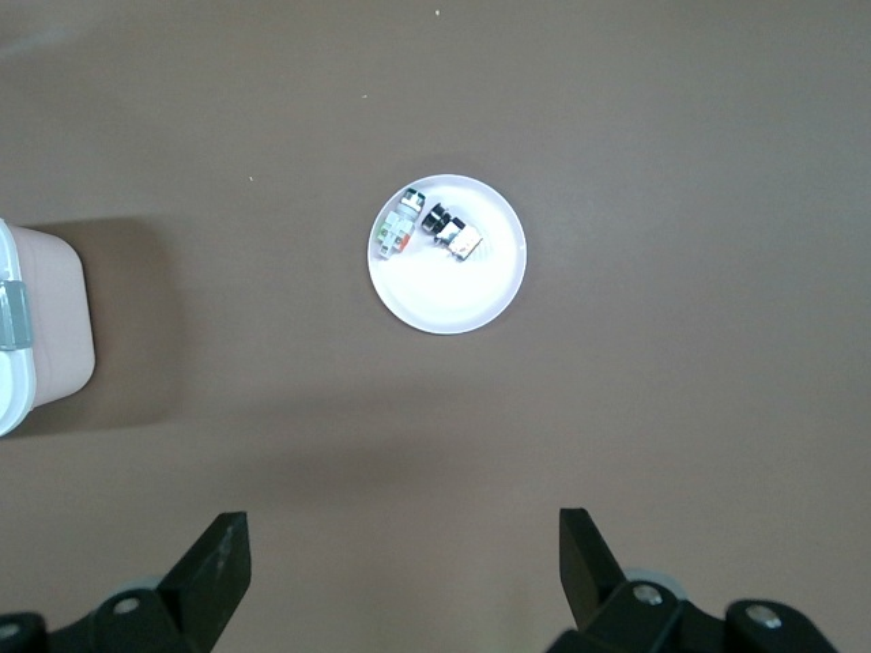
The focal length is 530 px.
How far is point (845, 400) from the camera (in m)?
0.625
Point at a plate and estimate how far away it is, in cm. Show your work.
Location: (440, 293)
Edge pixels: (447, 174), (447, 333)
Span in the image = 333 - 174 = 159 px
True span ≈ 18.6 cm
Depth = focal length * true span / span in the image = 530 * 18.6 / 159 = 62.0 cm
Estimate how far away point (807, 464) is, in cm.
63.1
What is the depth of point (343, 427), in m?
0.645
